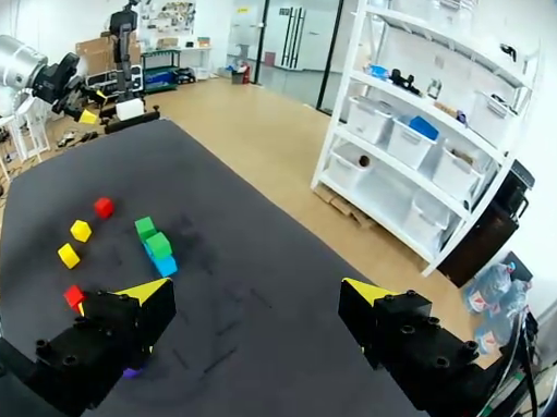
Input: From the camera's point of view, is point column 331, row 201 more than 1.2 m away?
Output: Yes
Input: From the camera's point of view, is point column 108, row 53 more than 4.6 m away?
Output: No
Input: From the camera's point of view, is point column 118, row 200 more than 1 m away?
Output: No
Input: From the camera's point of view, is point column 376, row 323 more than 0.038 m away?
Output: Yes
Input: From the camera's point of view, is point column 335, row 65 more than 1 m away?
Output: Yes
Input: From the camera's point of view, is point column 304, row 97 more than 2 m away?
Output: Yes
